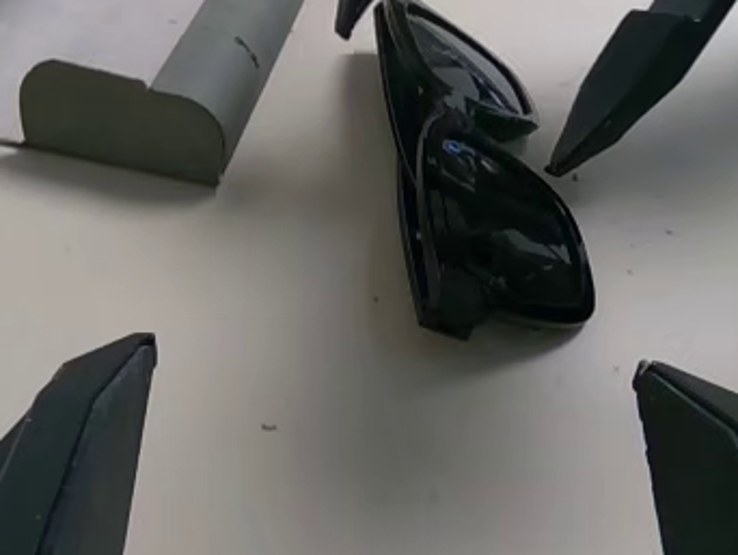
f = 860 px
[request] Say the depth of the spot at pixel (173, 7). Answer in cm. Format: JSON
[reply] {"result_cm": 31.4}
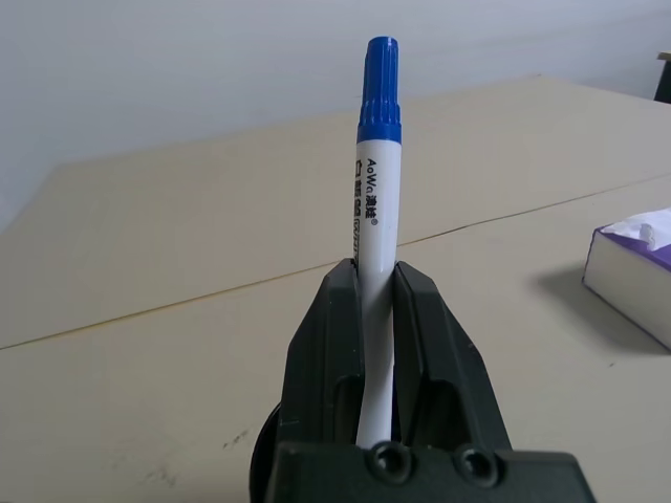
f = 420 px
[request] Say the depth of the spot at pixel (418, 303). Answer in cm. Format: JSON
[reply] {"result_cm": 9.9}
